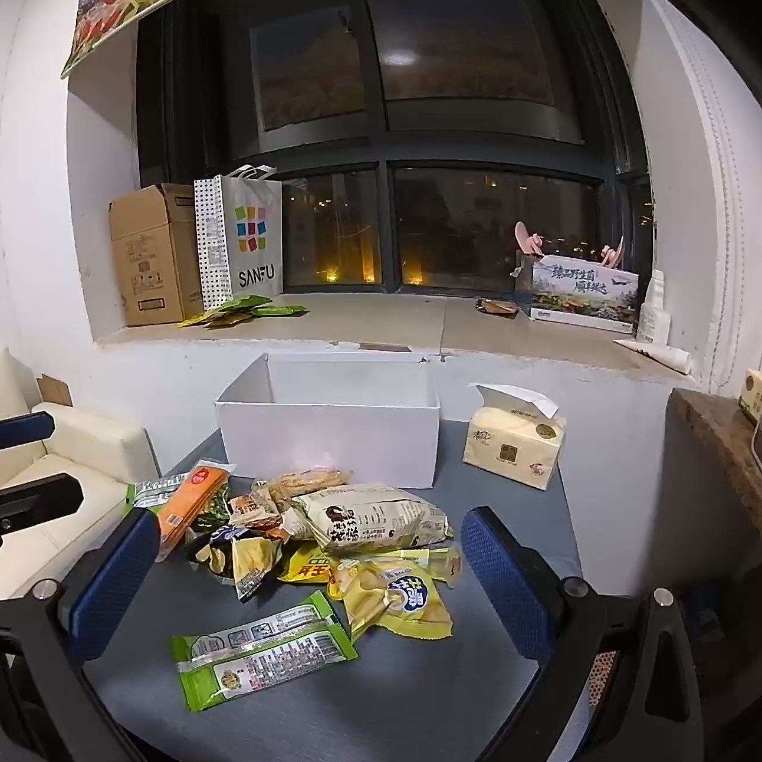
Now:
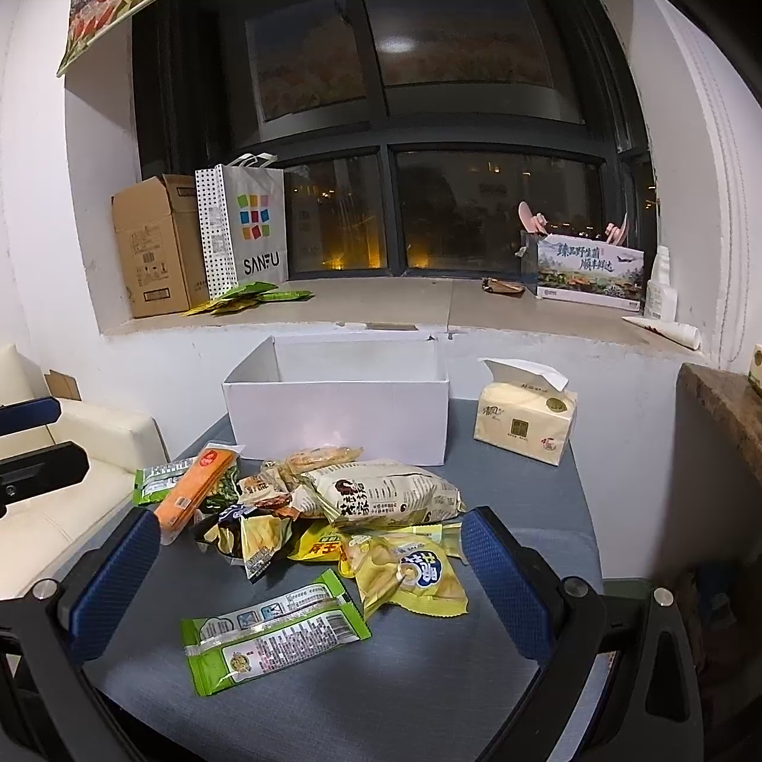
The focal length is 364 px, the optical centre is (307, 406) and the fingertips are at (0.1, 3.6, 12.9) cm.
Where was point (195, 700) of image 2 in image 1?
[187, 715]
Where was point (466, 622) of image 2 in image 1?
[451, 644]
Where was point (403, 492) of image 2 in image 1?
[391, 518]
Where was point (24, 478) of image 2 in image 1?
[19, 512]
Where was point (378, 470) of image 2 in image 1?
[367, 496]
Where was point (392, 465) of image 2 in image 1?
[381, 490]
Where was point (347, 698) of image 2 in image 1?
[335, 715]
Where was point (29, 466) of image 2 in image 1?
[23, 498]
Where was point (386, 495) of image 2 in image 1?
[375, 521]
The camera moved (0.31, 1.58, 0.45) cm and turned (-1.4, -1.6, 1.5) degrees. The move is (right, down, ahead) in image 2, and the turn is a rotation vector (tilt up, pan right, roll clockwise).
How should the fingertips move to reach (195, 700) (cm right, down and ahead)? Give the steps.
In image 1: (187, 715)
Lens distortion: too large to triangulate
Depth by eye ≈ 21.0 cm
Right of the camera ≈ -9.0 cm
Down from the camera ≈ 23.6 cm
From the fingertips = (right, down, depth) - fingertips = (-9.0, 23.6, 21.0) - (0.1, 3.6, 12.9) = (-9.1, 20.0, 8.1) cm
Is that point where the fingertips would close? no
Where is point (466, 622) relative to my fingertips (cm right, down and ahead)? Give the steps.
In image 1: (451, 644)
Lens distortion: too large to triangulate
Depth by eye ≈ 24.9 cm
Right of the camera ≈ 13.7 cm
Down from the camera ≈ 18.5 cm
From the fingertips = (right, down, depth) - fingertips = (13.7, 18.5, 24.9) - (0.1, 3.6, 12.9) = (13.6, 14.9, 12.0) cm
Is that point where the fingertips would close? no
